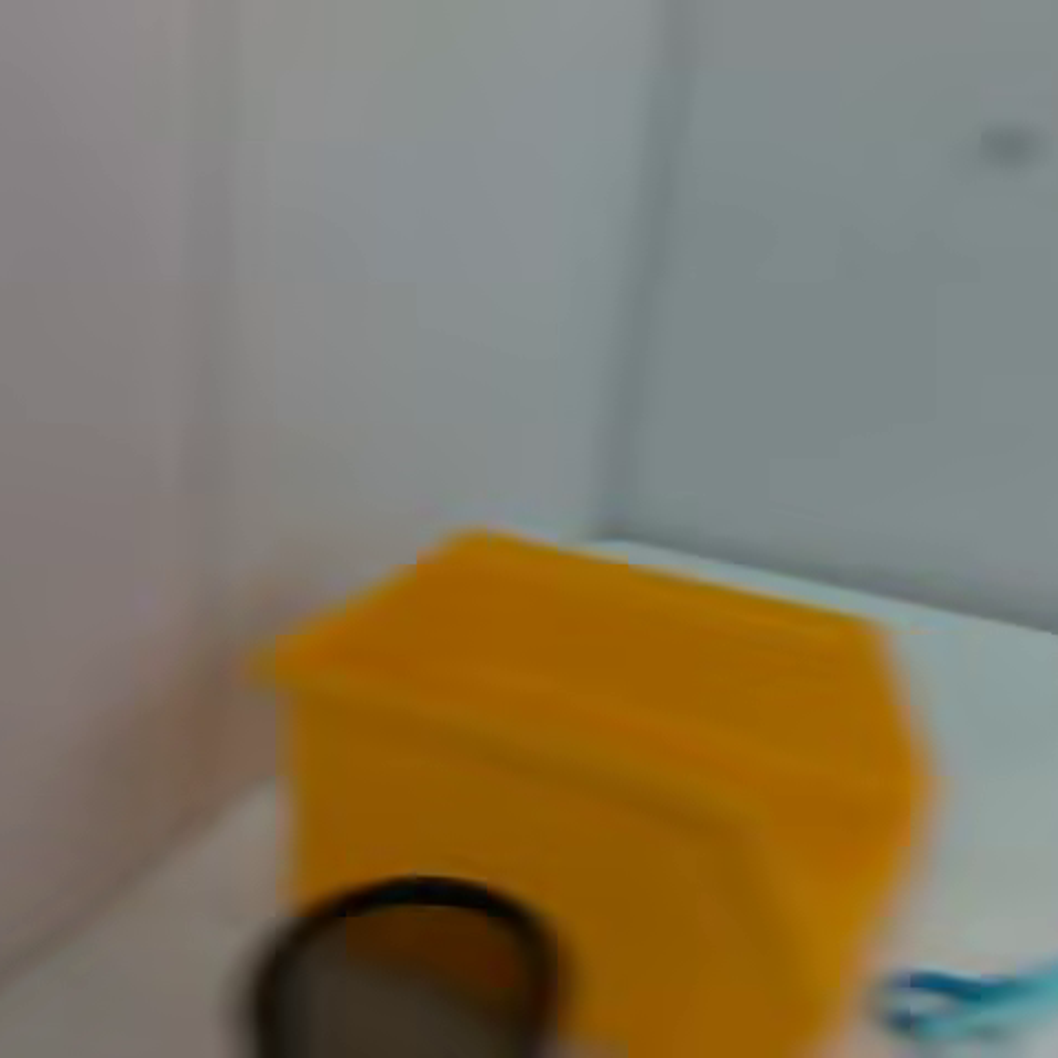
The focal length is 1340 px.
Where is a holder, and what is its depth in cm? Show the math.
Pixel: (406, 995)
Edges: (258, 967), (556, 967)
Size in pixels = 556 - 258 = 298 px
Real size ≈ 7.6 cm
Distance = focal length · real size / size in pixels = 1340 · 7.6 / 298 = 34.2 cm
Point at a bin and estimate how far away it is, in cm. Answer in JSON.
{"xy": [602, 772], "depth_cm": 40.7}
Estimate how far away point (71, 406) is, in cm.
43.5
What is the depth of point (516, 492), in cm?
75.0
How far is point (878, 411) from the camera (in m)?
0.807
